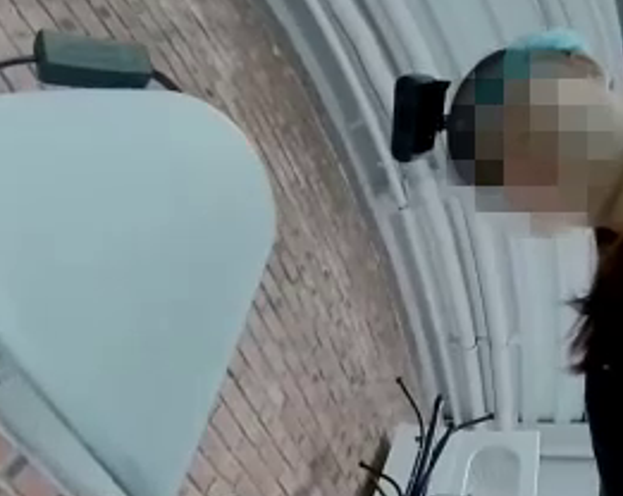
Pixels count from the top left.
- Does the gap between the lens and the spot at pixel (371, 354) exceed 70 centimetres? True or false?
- true
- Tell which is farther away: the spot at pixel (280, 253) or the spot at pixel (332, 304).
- the spot at pixel (332, 304)
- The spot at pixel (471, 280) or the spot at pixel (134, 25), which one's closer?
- the spot at pixel (134, 25)
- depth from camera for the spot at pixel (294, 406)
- ~95 centimetres
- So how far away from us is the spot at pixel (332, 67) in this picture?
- ~162 centimetres
